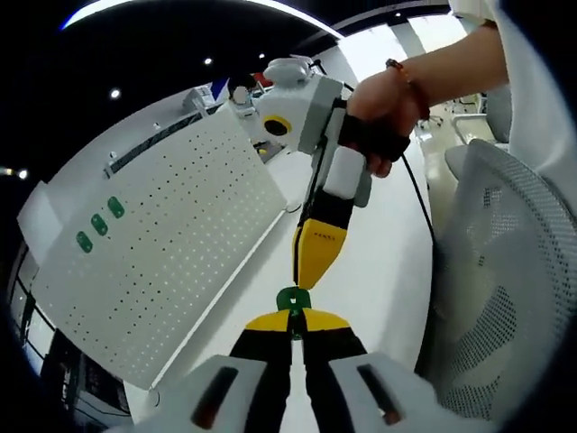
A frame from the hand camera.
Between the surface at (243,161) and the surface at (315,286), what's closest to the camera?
the surface at (315,286)
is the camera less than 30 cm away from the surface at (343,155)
yep
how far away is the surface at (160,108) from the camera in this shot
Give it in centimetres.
about 215 cm
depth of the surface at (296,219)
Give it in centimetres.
about 54 cm
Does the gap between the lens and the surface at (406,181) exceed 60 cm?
nope
